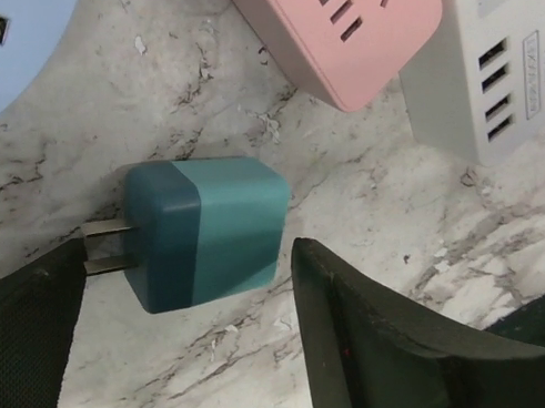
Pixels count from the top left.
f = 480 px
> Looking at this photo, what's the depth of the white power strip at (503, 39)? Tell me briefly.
16.2 centimeters, roughly.
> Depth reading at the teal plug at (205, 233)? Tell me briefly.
Somewhere near 13.1 centimeters.
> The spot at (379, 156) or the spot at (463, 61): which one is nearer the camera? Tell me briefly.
The spot at (463, 61), by the look of it.
